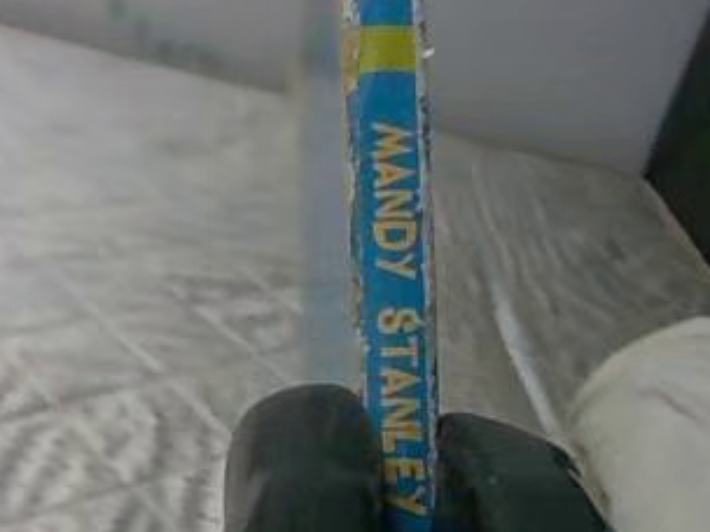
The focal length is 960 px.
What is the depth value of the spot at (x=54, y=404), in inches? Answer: 27.7in.
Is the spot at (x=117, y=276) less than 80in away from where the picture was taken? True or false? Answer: True.
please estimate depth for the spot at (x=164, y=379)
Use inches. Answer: Estimated at 30.1in.
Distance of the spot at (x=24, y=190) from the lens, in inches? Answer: 39.4in, roughly.
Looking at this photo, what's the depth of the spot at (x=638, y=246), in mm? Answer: 1290mm.
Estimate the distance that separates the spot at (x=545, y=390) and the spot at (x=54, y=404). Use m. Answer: My estimate is 0.461m.
